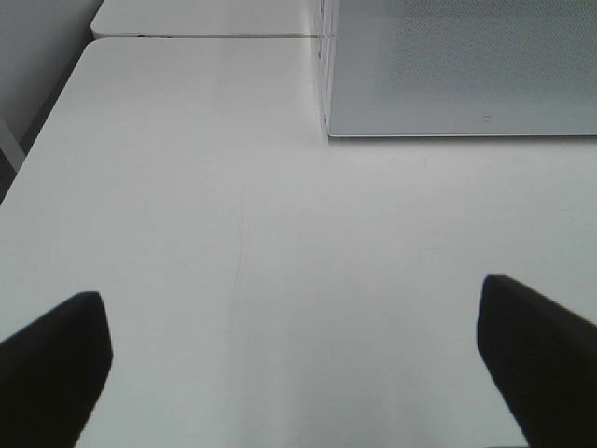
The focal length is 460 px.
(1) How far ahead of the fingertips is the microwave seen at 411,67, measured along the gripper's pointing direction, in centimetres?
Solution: 38.3 centimetres
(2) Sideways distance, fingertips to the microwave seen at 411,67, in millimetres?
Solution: right by 122 millimetres
